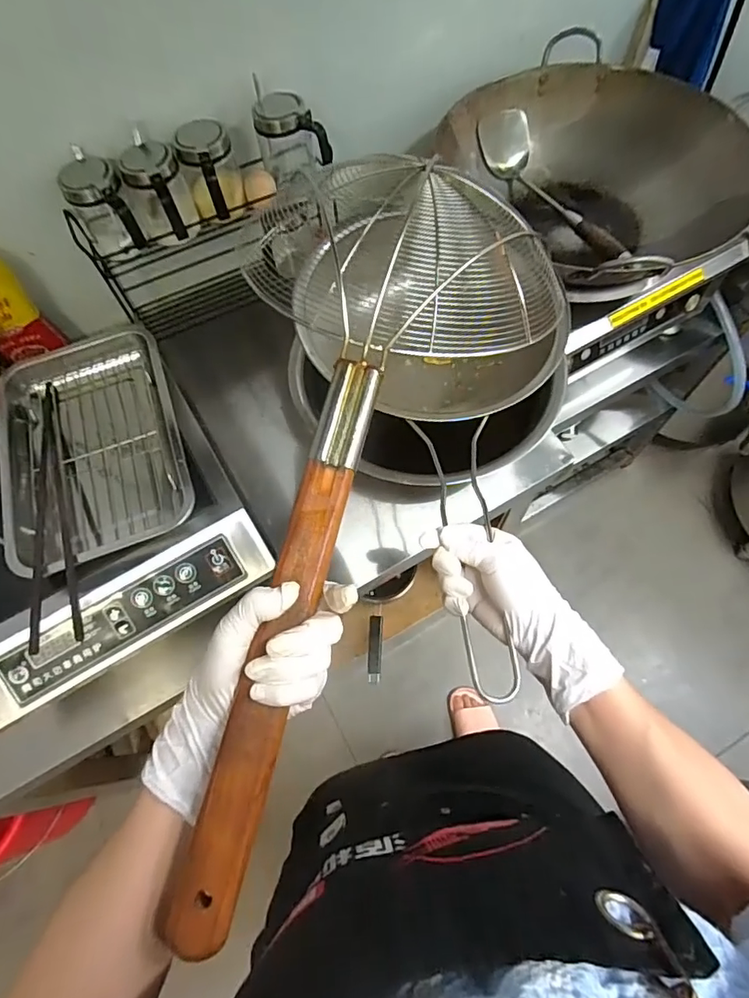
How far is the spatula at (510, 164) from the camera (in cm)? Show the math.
Edges: (490, 114), (601, 262)
Physical size ≈ 29.1 cm
Size in pixels = √((601 - 490)² + (262 - 114)²) = 185 px
Focal length ≈ 510 px
Depth = focal length × physical size / size in pixels = 510 × 29.1 / 185 = 80.2 cm
